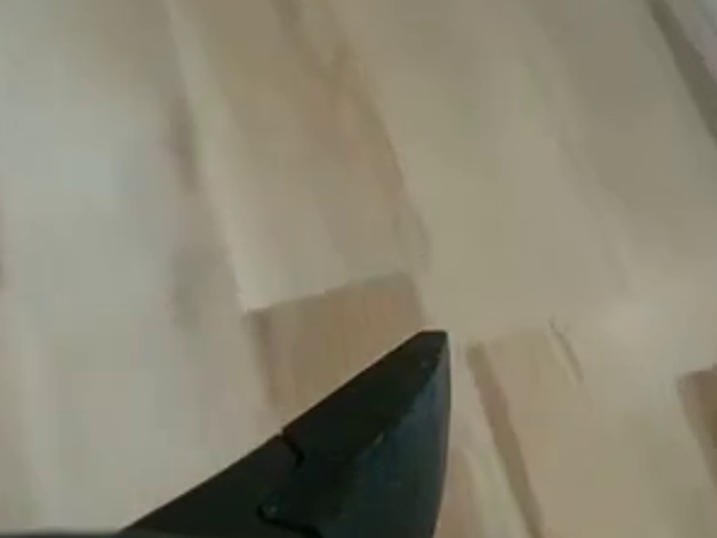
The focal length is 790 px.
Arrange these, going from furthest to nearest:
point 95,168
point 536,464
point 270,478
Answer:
point 95,168
point 536,464
point 270,478

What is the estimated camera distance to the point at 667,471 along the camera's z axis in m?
0.172

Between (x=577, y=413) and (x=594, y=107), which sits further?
(x=594, y=107)

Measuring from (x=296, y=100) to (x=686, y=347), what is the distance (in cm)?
11.6

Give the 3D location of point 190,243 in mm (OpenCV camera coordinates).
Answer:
(-36, -6, 188)

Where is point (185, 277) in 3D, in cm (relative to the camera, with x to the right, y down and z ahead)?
(-3.7, 0.2, 18.5)

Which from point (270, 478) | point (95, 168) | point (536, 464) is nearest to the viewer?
point (270, 478)

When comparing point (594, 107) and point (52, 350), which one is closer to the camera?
point (52, 350)

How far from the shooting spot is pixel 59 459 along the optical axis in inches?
6.70

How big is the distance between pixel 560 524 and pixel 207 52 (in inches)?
5.62

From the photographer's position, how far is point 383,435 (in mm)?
77

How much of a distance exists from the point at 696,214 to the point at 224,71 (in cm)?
12.8

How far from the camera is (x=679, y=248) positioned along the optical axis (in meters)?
0.194

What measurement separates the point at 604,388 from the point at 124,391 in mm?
104

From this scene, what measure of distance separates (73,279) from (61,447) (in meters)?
0.035

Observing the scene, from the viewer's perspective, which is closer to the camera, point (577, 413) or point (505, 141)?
point (577, 413)

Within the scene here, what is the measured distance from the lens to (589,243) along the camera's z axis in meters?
0.193

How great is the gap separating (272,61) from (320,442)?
0.494 ft

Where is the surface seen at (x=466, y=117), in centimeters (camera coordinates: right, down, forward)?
(2.9, -4.0, 20.5)

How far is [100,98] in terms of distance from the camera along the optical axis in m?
0.201

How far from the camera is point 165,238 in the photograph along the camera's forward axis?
0.619 feet

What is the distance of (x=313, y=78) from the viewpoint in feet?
0.678

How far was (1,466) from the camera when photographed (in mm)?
170
